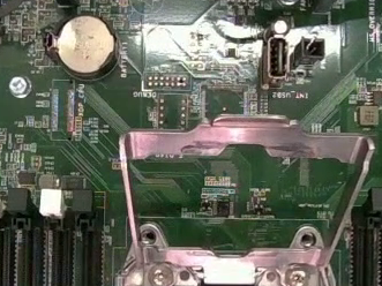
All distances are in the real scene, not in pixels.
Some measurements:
What distance separates pixel <88, 13> from pixel <28, 62>?
=> Approx. 28mm.
How far off is pixel <126, 89> from whoever took this picture?
=> Approx. 164mm.
From where this photo was taken, how far away is pixel <28, 62>?
=> Approx. 165mm.
How far is pixel <207, 234> from where the picture was taken?
=> Approx. 159mm.
camera to pixel <94, 13> distance pls
=> Approx. 167mm.
How far away does pixel <88, 13> sit from the point where this was shot?
=> Approx. 167mm.
From where this photo was taken, how far away is pixel <378, 276>?
=> Approx. 155mm.
Less than 300mm between the lens and pixel <114, 249>? (yes/no)
=> Yes.
